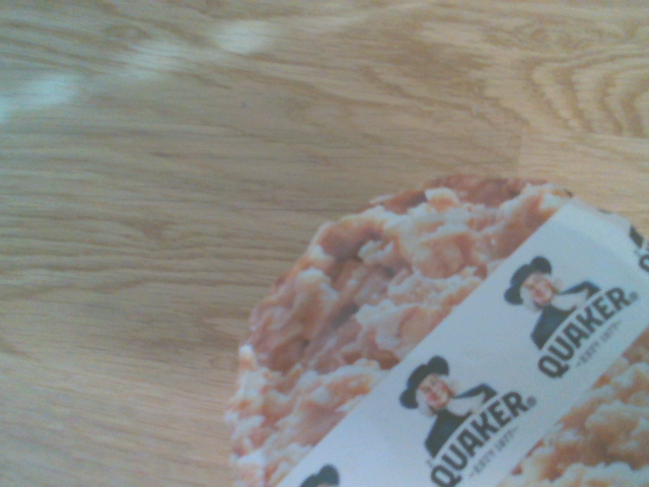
<question>In the actual world, the point at [13, 81] is how far from the point at [215, 380]?</question>
<answer>15.2 cm.</answer>
<question>Depth to the point at [83, 130], please.</question>
<answer>25.5 cm.</answer>
<question>Range to the point at [183, 53]?</question>
<answer>26.0 cm.</answer>
<question>I'd like the distance from the camera to the point at [215, 380].</question>
<answer>23.2 cm.</answer>
<question>What's the z-distance of the point at [167, 440] from the camera?</question>
<answer>22.8 cm.</answer>
<question>From the camera, how far is the point at [169, 120]?</question>
<answer>25.4 cm.</answer>
<question>please estimate depth for the point at [13, 81]</question>
<answer>26.0 cm.</answer>
